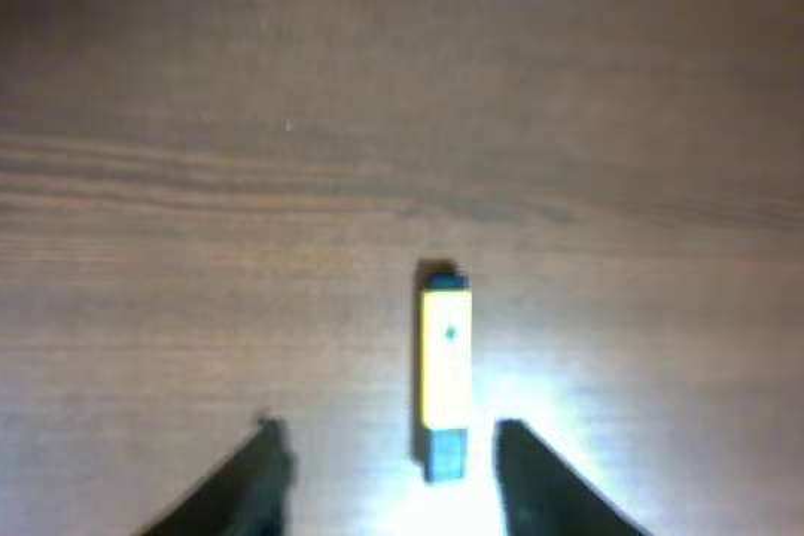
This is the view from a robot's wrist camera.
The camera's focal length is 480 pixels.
Compute the distance from the fingertips to the yellow label at [445, 305].
Answer: Approximately 165 millimeters.
